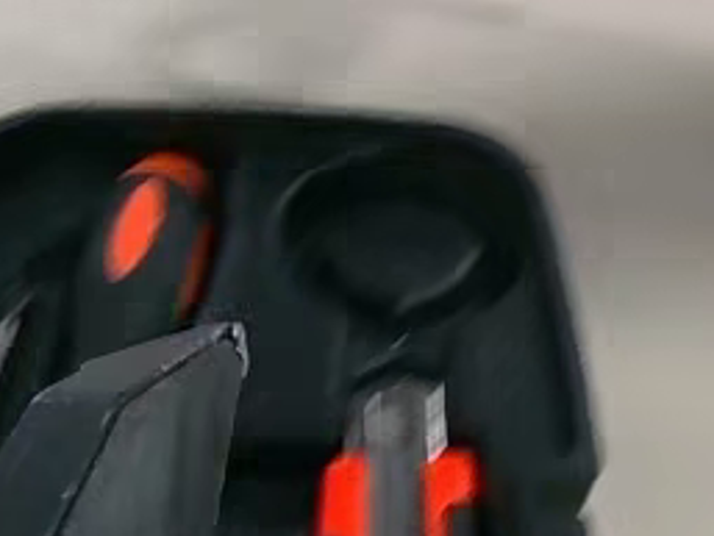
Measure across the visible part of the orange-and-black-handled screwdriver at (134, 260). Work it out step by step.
True size ≈ 2.5 cm
Edge pixels: (88, 247), (205, 282)
Size in pixels = √((205 − 88)² + (282 − 247)²) = 122 px
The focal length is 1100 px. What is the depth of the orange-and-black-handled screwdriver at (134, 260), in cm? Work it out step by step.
Distance from the camera = focal length × true size ÷ size in pixels = 1100 × 2.5 ÷ 122 = 22.5 cm
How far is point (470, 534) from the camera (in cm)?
20.2
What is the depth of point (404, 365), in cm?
22.8
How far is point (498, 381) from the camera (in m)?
0.223
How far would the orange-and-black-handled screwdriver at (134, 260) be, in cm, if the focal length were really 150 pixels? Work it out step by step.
Distance from the camera = focal length × true size ÷ size in pixels = 150 × 2.5 ÷ 122 = 3.1 cm
